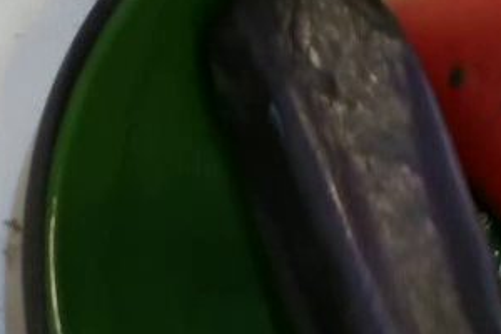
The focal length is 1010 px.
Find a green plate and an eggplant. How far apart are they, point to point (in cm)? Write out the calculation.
Green plate: pixel (142, 273), depth ~ 23.4 cm
Eggplant: pixel (373, 242), depth ~ 20.9 cm
Gap across the image ~ 5.1 cm
Depth gap = 23.4 - 20.9 = 2.5 cm
Straight-line distance = sqrt(gap across the image**2 + depth gap**2) = sqrt(5.1**2 + 2.5**2) = 5.7 cm
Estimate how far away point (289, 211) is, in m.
0.223
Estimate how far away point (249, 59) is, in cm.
23.3
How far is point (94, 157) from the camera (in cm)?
22.7
